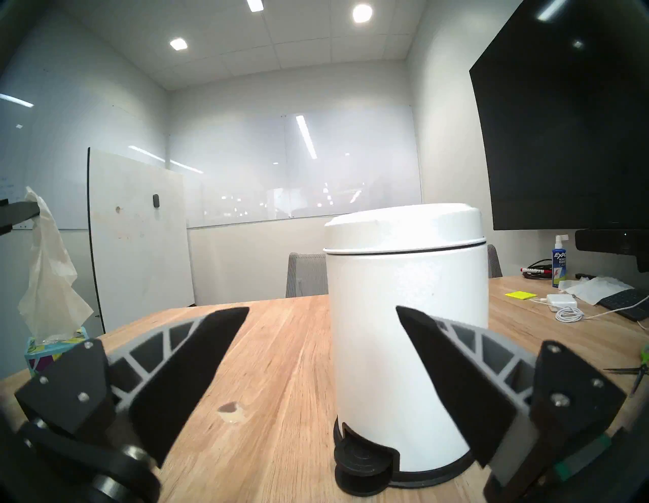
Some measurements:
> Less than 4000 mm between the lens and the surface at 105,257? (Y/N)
Y
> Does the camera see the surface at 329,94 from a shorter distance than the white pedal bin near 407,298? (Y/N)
N
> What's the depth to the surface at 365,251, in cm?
~20.2 cm
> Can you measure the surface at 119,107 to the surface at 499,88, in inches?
~123.6 in
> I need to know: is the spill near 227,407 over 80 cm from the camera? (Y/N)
N
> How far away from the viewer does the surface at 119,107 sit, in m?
~2.063 m
